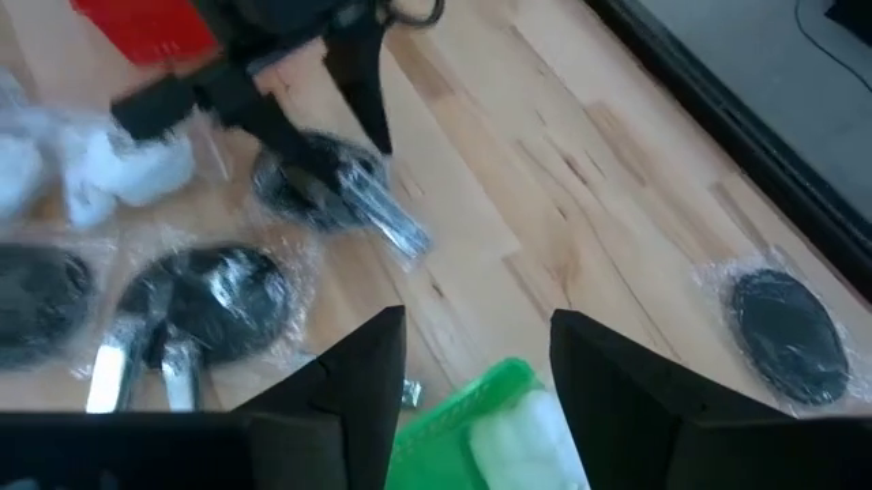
### With depth held fixed, what translation aligns the gripper with the green tray seen at [431, 460] in mm? Format: JSON Positive means right and up.
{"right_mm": -14, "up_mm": -147}

### How far away along the pointing direction is the green tray seen at [431, 460] from the gripper fingertips in mm? Format: JSON
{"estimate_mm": 97}

### If the hand keeps moving straight where it points, how far until the fingertips are level with the plastic-wrapped black disc seen at [47, 279] in mm? Format: JSON
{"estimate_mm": 138}

### How far is the plastic-wrapped black disc seen at [47, 279] laterally from where the fingertips are in mm? Format: JSON Use signs: + is right.
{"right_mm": -239}

